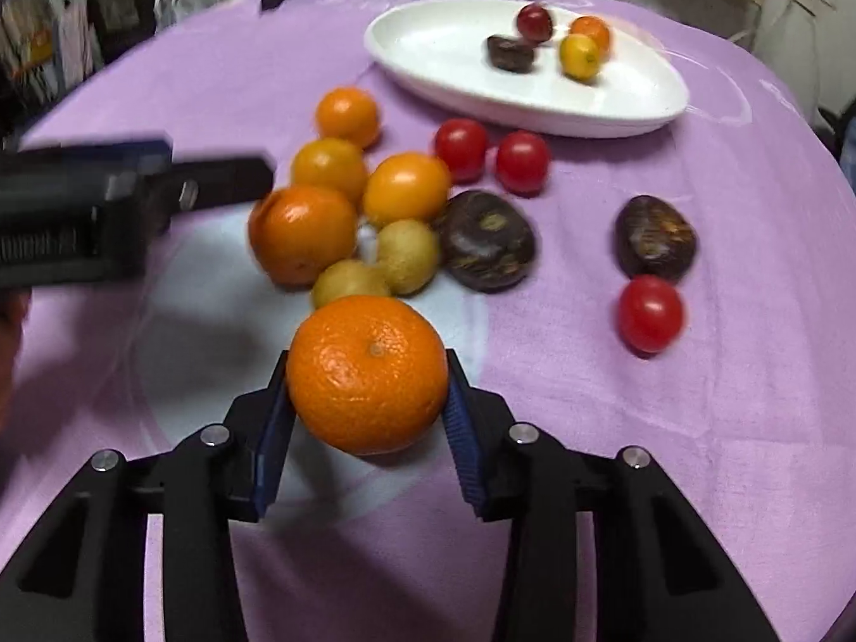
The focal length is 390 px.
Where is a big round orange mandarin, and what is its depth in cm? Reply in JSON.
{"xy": [367, 364], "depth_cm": 9.1}
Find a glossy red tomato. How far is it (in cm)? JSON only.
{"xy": [652, 313], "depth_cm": 11.4}
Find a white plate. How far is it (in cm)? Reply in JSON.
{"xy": [430, 44], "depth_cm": 30.1}
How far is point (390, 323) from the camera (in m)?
0.100
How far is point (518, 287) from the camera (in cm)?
15.1
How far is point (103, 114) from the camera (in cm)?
30.8
